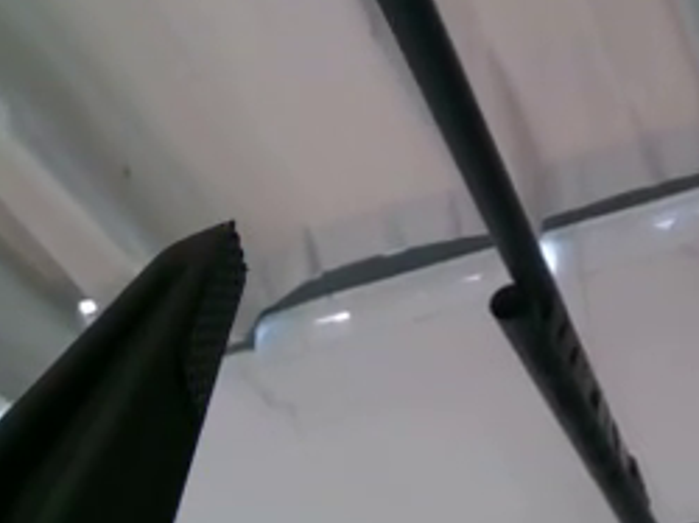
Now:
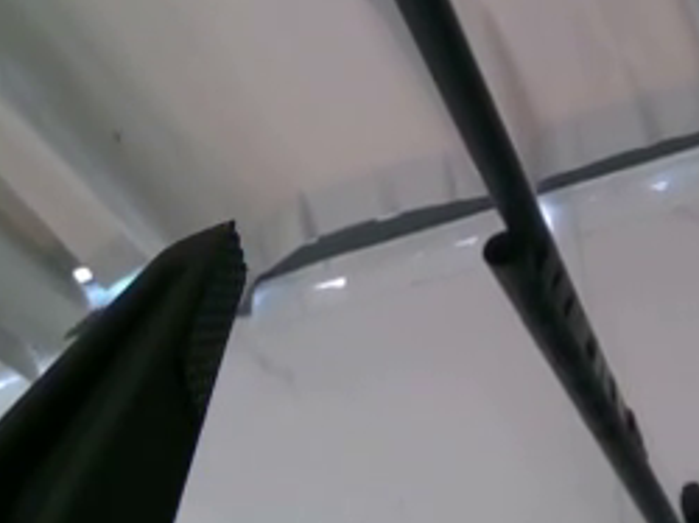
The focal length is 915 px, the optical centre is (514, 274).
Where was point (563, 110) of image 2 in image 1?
[567, 148]
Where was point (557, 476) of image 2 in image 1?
[559, 516]
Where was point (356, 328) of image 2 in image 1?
[359, 363]
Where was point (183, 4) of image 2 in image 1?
[193, 42]
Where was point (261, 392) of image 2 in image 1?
[263, 427]
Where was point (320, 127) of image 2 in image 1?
[326, 163]
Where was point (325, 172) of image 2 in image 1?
[331, 207]
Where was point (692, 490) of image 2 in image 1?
out of view
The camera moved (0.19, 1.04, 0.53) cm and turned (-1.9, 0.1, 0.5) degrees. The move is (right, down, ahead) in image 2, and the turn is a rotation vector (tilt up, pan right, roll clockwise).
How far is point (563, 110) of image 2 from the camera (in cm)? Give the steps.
Same point in image 1: (567, 148)
Lens distortion: small
Corrected for the turn = (567, 148) rotated by (1.9, -0.1, -0.5) degrees = (564, 116)
Shift in y = 116 - 110 = 6 px, too small to triangulate
Depth ≈ 146.1 cm
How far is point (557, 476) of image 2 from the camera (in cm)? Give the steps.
Same point in image 1: (559, 516)
Lens distortion: small
Corrected for the turn = (559, 516) rotated by (1.9, -0.1, -0.5) degrees = (559, 483)
Shift in y = 483 - 476 = 7 px, too small to triangulate
Depth ≈ 121.9 cm
